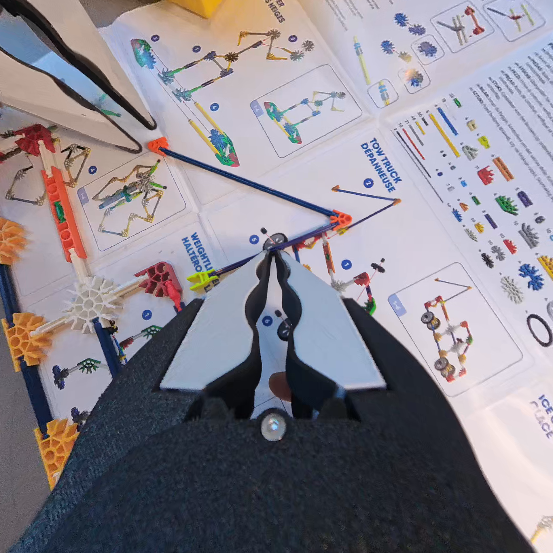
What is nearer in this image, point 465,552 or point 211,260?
point 465,552

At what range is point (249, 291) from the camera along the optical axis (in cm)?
9.9

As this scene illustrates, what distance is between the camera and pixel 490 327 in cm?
14.2

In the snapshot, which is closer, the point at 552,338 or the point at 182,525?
the point at 182,525

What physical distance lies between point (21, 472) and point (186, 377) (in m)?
0.19

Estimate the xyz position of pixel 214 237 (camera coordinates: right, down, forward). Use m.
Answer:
(-0.044, -0.027, 0.162)

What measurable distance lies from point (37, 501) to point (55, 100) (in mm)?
239

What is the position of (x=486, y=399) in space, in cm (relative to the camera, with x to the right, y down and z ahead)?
(12.3, 7.3, 13.7)

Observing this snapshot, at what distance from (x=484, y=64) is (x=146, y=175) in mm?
257

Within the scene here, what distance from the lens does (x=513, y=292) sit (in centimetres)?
14.4

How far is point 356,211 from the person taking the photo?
15.9 centimetres

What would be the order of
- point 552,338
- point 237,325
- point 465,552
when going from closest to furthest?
point 465,552 < point 237,325 < point 552,338

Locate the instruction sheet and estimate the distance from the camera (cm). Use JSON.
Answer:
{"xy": [299, 167], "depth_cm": 16.6}

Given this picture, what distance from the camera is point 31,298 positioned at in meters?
0.16

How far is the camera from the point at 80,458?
5.0cm

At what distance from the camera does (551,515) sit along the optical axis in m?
0.13

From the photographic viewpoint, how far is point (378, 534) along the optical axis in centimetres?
3.8

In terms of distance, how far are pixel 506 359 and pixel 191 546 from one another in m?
0.18
